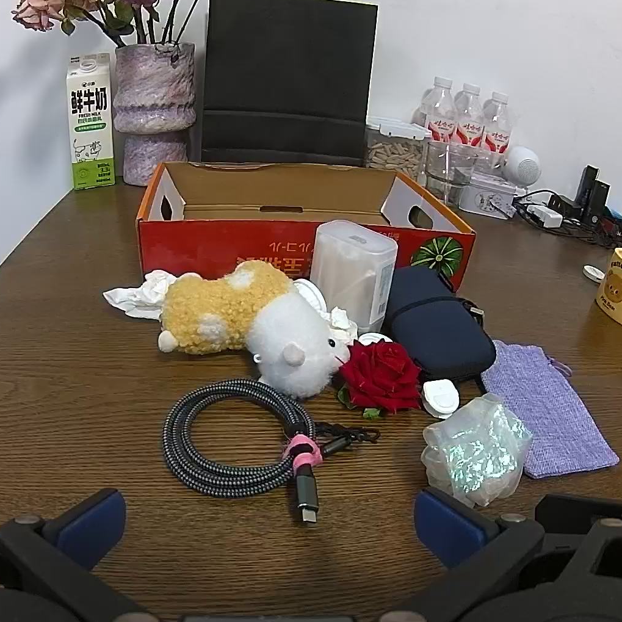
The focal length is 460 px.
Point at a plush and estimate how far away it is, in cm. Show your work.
Location: (252, 307)
Opposite edges: (167, 290), (348, 352)
Apparent size = sqrt((348 - 167)**2 + (352 - 290)**2) = 191 px
Actual size ~ 13.7 cm
Depth = focal length * actual size / apparent size = 460 * 13.7 / 191 = 33.0 cm
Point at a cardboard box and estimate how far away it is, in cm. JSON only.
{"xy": [252, 228], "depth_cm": 38.8}
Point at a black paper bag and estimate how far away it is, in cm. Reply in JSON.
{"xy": [286, 76], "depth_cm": 57.9}
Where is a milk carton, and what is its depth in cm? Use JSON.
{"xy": [90, 90], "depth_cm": 57.6}
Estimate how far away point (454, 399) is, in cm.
31.1
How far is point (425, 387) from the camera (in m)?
0.31
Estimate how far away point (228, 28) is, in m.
0.53
